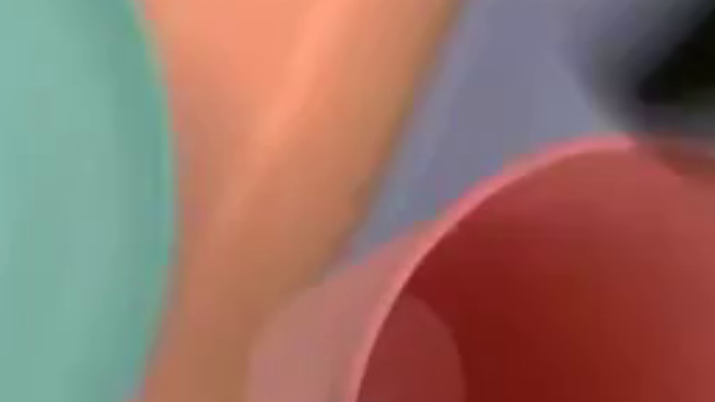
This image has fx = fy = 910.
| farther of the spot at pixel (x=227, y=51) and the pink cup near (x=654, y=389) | the spot at pixel (x=227, y=51) |
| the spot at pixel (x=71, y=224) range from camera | 252 mm |
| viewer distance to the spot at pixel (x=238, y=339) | 265 mm |
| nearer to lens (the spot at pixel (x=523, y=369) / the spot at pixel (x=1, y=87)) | the spot at pixel (x=523, y=369) |
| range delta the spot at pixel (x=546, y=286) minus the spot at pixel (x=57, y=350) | -78 mm |
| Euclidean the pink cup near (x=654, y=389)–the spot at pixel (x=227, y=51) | 163 mm |
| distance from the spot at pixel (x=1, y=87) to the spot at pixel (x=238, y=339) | 99 mm |
